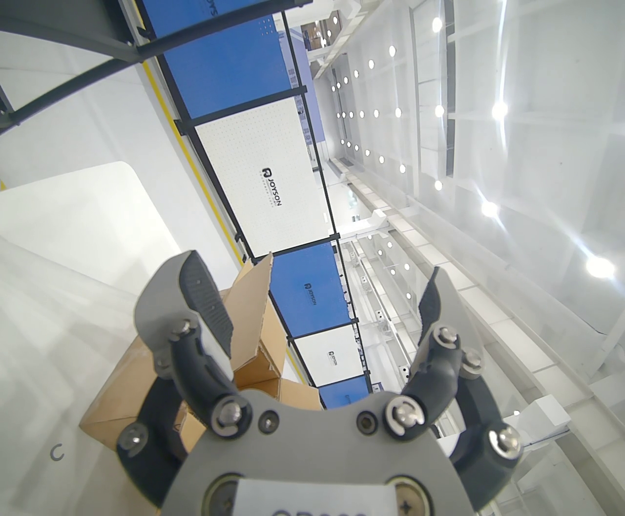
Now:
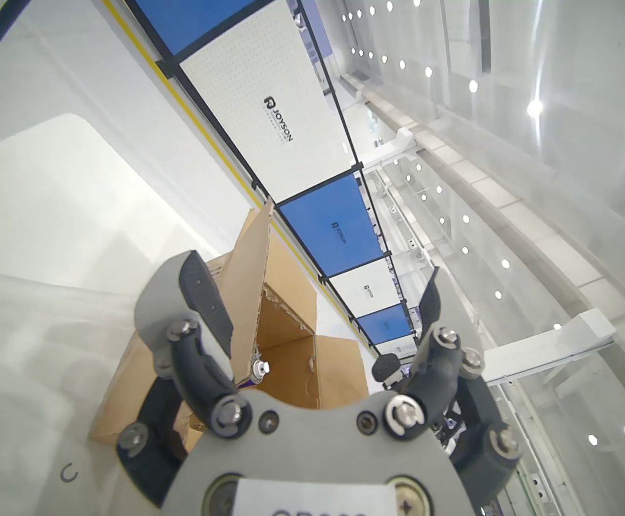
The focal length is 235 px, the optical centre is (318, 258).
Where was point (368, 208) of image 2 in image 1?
[341, 275]
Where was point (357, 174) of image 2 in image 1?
[334, 242]
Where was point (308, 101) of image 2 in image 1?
[300, 176]
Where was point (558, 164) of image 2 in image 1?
[510, 257]
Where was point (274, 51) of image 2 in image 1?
[278, 135]
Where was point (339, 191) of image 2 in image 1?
[315, 255]
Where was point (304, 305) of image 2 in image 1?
[275, 348]
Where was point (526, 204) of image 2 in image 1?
[483, 289]
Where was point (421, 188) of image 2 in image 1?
[390, 263]
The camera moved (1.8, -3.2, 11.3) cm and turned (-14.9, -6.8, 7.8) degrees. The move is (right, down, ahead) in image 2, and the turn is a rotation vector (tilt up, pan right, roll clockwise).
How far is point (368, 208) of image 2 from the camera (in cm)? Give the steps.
Same point in image 1: (341, 275)
Lens distortion: small
Without the rotation = (341, 275) rotated by (14.9, 6.8, -7.8) degrees = (368, 208)
Disparity in x = 368 - 368 = 0 px, too small to triangulate
Depth: about 283.6 cm
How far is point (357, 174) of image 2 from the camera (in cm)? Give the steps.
Same point in image 1: (334, 242)
Lens distortion: small
Without the rotation = (334, 242) rotated by (14.9, 6.8, -7.8) degrees = (357, 173)
Disparity in y = 173 - 174 = -1 px, too small to triangulate
Depth: about 250.9 cm
